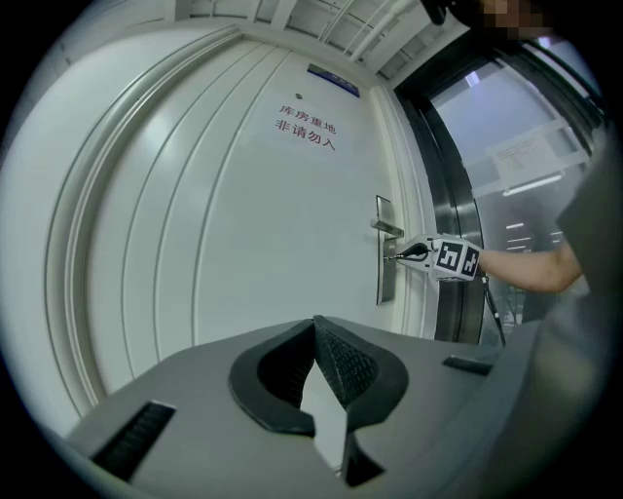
Between pixel column 208, row 184 and the plate at column 386, row 284, which is further from where the shot was taken?
A. pixel column 208, row 184 B. the plate at column 386, row 284
Answer: B. the plate at column 386, row 284
Pixel column 317, row 148 is how far from the camera?
A. 25.5 inches B. 14.3 inches
Answer: B. 14.3 inches
Distance from camera: which is greater, pixel column 392, row 245 or pixel column 338, row 254?
A. pixel column 392, row 245 B. pixel column 338, row 254
Answer: A. pixel column 392, row 245
pixel column 219, row 136 further than 7 inches from cam
A. No B. Yes
Answer: B. Yes
From the camera, how far is pixel column 240, row 258?
A. 18.5 inches B. 10.0 inches C. 2.9 inches D. 5.4 inches
Answer: B. 10.0 inches
camera to pixel column 296, row 305 distance pls
A. 1.7 inches B. 6.0 inches C. 11.2 inches D. 3.2 inches
Answer: C. 11.2 inches
The plate at column 386, row 284 is how far from pixel column 240, row 258?
A. 21.9 inches B. 15.1 inches C. 10.4 inches
Answer: B. 15.1 inches
